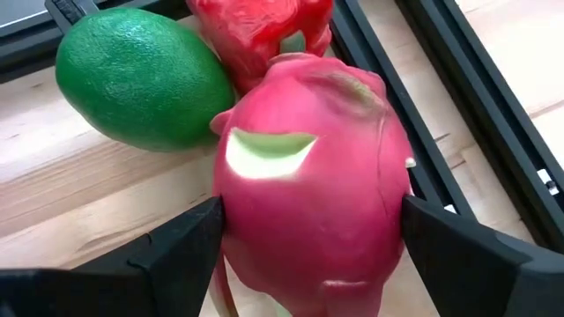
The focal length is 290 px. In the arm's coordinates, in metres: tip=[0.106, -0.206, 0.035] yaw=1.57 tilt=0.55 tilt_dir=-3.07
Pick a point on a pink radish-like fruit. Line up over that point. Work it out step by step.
Pink radish-like fruit: at (313, 176)
Going straight down, the gripper lands at: (315, 206)
Error right in the picture: about -0.001 m
Error up in the picture: about 0.010 m
Picture right, in the arm's axes = (cos(yaw), sin(yaw)) = (cos(1.57), sin(1.57)) = (0.001, 1.000)
Picture up, in the arm's axes = (-sin(yaw), cos(yaw)) = (-1.000, 0.001)
Move = error right * picture right + error up * picture up = -0.001 * (0.001, 1.000) + 0.010 * (-1.000, 0.001) = (-0.010, -0.001) m
Goal = tip + move = (0.106, -0.206) + (-0.010, -0.001) = (0.096, -0.207) m
Distance to move = sqrt((-0.010)^2 + (-0.001)^2) = 0.010 m
Lined up before moving (within 0.02 m)? 0.010 < 0.02, so yes
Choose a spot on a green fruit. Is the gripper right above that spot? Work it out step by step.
Green fruit: at (141, 79)
Going straight down, the gripper lands at: (315, 206)
Error right in the picture: about -0.074 m
Error up in the picture: about 0.054 m
Picture right, in the arm's axes = (cos(yaw), sin(yaw)) = (cos(1.57), sin(1.57)) = (0.001, 1.000)
Picture up, in the arm's axes = (-sin(yaw), cos(yaw)) = (-1.000, 0.001)
Move = error right * picture right + error up * picture up = -0.074 * (0.001, 1.000) + 0.054 * (-1.000, 0.001) = (-0.054, -0.074) m
Goal = tip + move = (0.106, -0.206) + (-0.054, -0.074) = (0.052, -0.280) m
Distance to move = sqrt((-0.054)^2 + (-0.074)^2) = 0.092 m
Lined up (within 0.02 m)? 0.092 >= 0.02, so no
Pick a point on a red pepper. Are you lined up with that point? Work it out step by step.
Red pepper: at (264, 31)
Going straight down, the gripper lands at: (315, 206)
Error right in the picture: about -0.021 m
Error up in the picture: about 0.076 m
Picture right, in the arm's axes = (cos(yaw), sin(yaw)) = (cos(1.57), sin(1.57)) = (0.001, 1.000)
Picture up, in the arm's axes = (-sin(yaw), cos(yaw)) = (-1.000, 0.001)
Move = error right * picture right + error up * picture up = -0.021 * (0.001, 1.000) + 0.076 * (-1.000, 0.001) = (-0.076, -0.021) m
Goal = tip + move = (0.106, -0.206) + (-0.076, -0.021) = (0.030, -0.227) m
Distance to move = sqrt((-0.076)^2 + (-0.021)^2) = 0.079 m
Lined up (within 0.02 m)? 0.079 >= 0.02, so no
